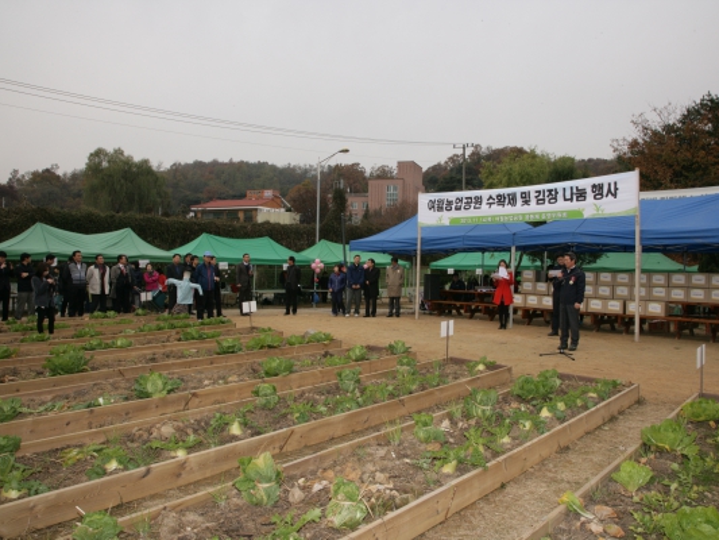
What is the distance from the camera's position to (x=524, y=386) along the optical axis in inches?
233

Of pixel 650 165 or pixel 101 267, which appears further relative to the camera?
pixel 650 165

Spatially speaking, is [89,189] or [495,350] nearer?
[495,350]

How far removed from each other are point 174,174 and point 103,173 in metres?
33.4

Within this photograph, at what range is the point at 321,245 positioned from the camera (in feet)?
80.5

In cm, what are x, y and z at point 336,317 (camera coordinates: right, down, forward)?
(-72, 152, 1708)

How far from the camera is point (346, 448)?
4179mm

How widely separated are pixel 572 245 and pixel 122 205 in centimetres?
3916

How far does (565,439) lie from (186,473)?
3261 mm

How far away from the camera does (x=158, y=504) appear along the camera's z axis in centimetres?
370

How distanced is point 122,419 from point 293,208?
56975 millimetres

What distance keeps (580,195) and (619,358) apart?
13.8ft

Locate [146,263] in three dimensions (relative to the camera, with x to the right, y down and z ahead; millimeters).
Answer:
(-7111, -202, 18115)

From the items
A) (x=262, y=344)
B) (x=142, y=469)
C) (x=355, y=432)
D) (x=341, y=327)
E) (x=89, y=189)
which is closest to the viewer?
(x=142, y=469)

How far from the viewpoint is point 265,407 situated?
5.42 metres

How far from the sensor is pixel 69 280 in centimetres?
1324

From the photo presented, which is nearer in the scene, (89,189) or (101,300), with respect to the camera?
(101,300)

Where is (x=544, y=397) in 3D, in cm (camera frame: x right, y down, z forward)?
(206, 142, 594)

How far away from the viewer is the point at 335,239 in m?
33.2

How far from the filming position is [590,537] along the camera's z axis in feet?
9.86

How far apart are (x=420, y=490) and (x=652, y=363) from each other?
24.3 feet

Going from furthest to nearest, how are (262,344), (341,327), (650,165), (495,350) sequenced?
1. (650,165)
2. (341,327)
3. (495,350)
4. (262,344)

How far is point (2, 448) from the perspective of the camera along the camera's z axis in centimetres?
394
